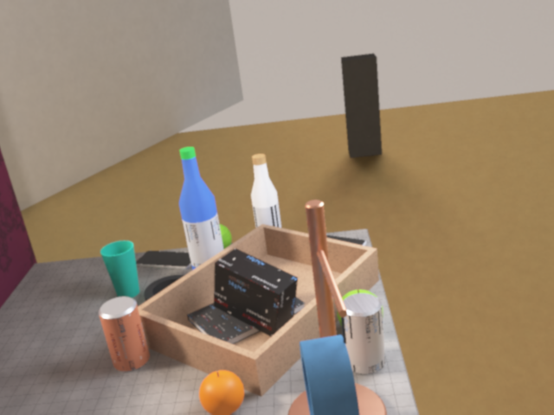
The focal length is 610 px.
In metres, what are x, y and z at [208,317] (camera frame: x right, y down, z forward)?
(-0.134, 0.216, 1.193)

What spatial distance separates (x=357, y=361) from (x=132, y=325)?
392mm

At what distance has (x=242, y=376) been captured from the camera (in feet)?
3.29

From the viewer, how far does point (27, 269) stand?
1504 millimetres

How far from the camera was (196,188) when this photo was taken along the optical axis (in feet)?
4.17

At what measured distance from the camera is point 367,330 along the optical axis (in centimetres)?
96.9

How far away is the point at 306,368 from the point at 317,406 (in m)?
0.04

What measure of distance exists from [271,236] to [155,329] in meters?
0.39

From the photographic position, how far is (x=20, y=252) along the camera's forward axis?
147.8 centimetres

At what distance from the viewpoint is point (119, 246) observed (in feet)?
4.39

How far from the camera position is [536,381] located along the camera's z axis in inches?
87.11

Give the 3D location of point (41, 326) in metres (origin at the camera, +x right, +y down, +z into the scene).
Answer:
(-0.490, 0.247, 1.271)

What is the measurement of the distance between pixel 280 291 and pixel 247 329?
118 millimetres

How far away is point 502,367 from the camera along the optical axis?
2306 mm

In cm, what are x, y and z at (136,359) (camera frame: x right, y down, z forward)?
(-25.0, 27.0, 108.6)

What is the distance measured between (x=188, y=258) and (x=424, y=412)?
3.840 feet

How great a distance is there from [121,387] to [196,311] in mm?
220

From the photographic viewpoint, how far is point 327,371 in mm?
648

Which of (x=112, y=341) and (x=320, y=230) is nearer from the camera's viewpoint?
(x=320, y=230)
